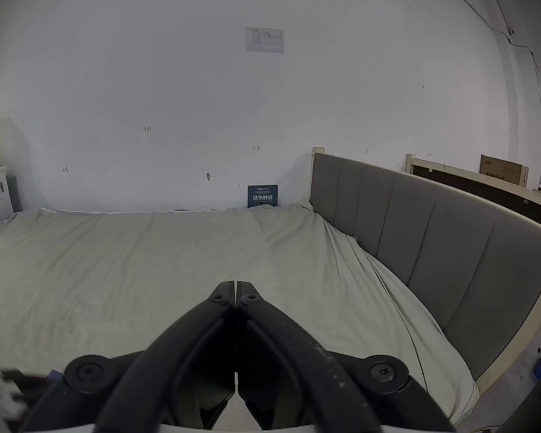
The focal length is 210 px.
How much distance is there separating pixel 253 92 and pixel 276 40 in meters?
0.354

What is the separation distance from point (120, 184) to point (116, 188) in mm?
41

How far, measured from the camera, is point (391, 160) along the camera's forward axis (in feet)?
4.452

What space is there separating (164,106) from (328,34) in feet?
3.578

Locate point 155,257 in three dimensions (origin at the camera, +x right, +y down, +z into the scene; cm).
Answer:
(-38.2, 14.7, 63.7)

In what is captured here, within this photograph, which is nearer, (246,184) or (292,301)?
(292,301)

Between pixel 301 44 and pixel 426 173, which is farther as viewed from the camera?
pixel 426 173

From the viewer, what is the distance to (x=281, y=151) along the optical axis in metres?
1.170

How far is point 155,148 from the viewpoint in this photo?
1.005 m

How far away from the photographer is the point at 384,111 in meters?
1.212

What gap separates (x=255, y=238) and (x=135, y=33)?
1308 millimetres

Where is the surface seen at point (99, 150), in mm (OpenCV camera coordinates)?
(-990, -367, 919)

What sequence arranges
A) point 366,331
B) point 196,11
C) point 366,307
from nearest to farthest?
1. point 366,331
2. point 366,307
3. point 196,11

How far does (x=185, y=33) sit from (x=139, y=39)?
28.0 cm

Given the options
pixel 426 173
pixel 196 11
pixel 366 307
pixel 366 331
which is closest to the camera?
pixel 366 331

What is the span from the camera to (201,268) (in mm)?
615

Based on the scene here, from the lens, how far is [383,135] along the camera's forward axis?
127.5 centimetres

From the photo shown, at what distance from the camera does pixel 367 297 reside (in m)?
0.497

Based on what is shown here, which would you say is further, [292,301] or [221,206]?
[221,206]

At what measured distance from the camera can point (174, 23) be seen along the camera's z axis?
0.752 m

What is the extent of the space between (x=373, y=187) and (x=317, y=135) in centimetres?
66.4

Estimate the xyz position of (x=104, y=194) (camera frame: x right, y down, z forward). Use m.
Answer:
(-1.001, -0.107, 1.016)

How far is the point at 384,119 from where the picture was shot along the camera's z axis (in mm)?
1236
